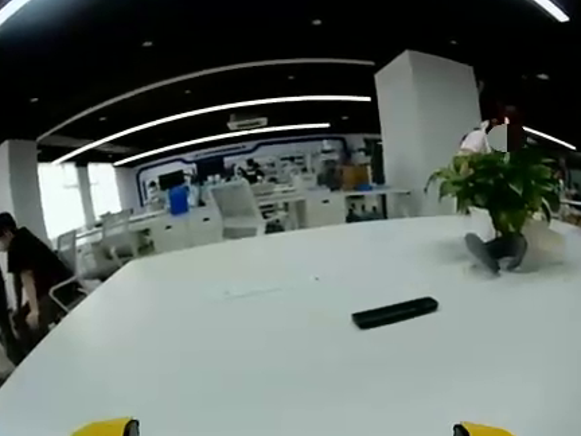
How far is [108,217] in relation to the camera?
8.136ft

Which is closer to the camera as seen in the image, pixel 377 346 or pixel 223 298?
pixel 377 346

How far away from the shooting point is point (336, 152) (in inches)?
211.57

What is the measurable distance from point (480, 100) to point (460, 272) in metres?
3.415

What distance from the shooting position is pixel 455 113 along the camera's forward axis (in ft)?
8.810

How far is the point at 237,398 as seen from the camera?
0.901ft

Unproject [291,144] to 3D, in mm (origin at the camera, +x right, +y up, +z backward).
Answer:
(6, 1428, -5386)

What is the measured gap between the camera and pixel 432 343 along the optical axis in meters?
0.326

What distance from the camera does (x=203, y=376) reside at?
322mm

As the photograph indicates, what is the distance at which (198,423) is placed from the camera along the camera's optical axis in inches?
9.33

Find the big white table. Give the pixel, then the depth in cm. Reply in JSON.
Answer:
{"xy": [258, 394], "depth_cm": 27.9}

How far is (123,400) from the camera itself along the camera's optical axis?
0.270m

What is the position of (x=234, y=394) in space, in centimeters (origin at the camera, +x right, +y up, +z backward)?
(-6.8, -20.3, -28.1)

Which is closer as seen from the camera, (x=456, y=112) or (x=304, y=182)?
(x=456, y=112)

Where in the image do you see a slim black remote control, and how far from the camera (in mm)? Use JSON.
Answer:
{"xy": [396, 312], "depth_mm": 411}

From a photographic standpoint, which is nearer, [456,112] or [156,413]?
[156,413]

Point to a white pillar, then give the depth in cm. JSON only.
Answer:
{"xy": [428, 119], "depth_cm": 271.0}

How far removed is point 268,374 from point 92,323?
0.491 m

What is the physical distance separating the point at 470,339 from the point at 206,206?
317.2 cm

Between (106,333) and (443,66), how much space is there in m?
3.618
